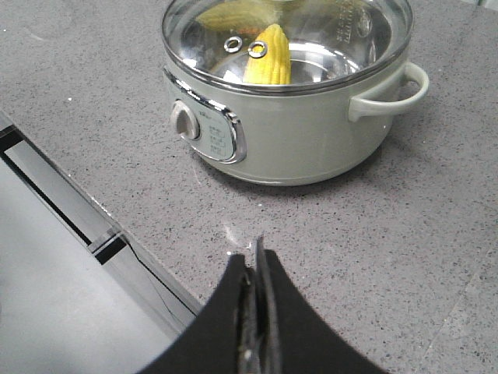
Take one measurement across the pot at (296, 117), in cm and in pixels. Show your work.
True span ≈ 22.7 cm
Opposite edges: (170, 93), (426, 93)
Span in pixels = 426 − 170 = 256 px
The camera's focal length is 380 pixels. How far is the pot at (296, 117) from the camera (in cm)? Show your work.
Depth = focal length × true span ÷ span in pixels = 380 × 22.7 ÷ 256 = 33.7 cm
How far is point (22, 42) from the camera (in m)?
0.66
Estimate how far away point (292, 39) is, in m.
0.48
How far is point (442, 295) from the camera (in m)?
0.33
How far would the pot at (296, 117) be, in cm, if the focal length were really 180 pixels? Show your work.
Depth = focal length × true span ÷ span in pixels = 180 × 22.7 ÷ 256 = 16.0 cm
